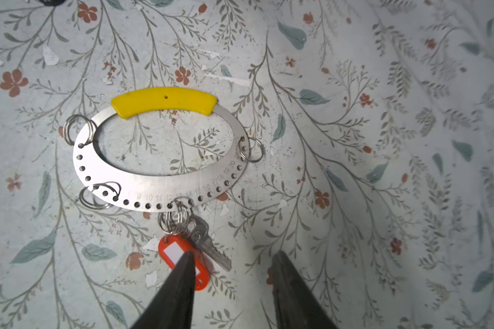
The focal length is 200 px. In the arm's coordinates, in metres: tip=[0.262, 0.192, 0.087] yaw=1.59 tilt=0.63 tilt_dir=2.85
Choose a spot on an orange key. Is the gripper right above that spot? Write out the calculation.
Orange key: at (206, 240)
Going straight down, the gripper lands at: (212, 224)
Error right in the picture ≈ -0.004 m
Error up in the picture ≈ -0.011 m
Picture right, in the arm's axes = (cos(yaw), sin(yaw)) = (cos(1.59), sin(1.59)) = (-0.019, 1.000)
Picture up, in the arm's axes = (-sin(yaw), cos(yaw)) = (-1.000, -0.019)
Move = error right × picture right + error up × picture up = -0.004 × (-0.019, 1.000) + (-0.011) × (-1.000, -0.019) = (0.011, -0.004) m
Target = tip + move = (0.262, 0.192) + (0.011, -0.004) = (0.273, 0.188) m
Length of the move = √(0.011² + (-0.004)²) = 0.012 m
Lined up (within 0.02 m)? 0.012 < 0.02, so yes
